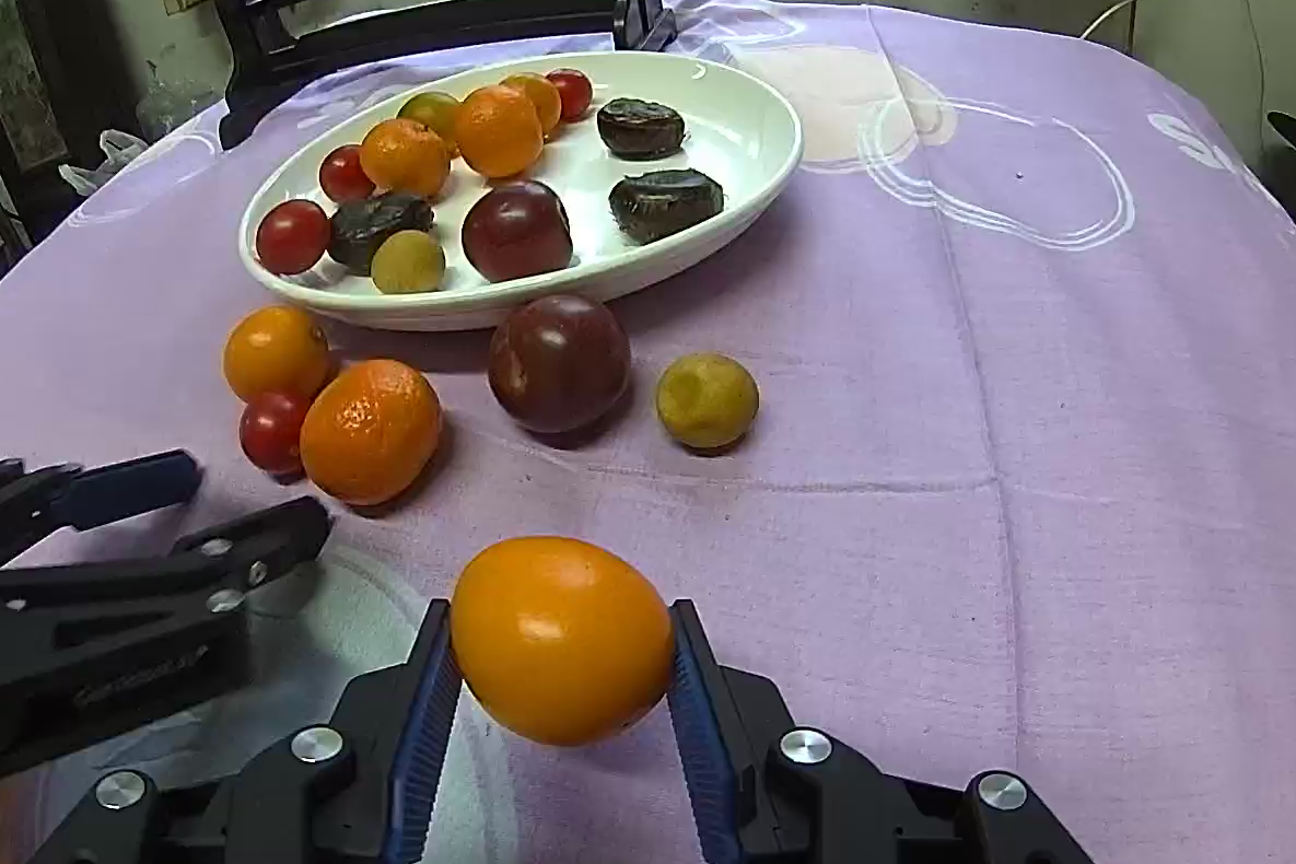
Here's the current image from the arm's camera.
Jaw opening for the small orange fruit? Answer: approximately 0.036 m
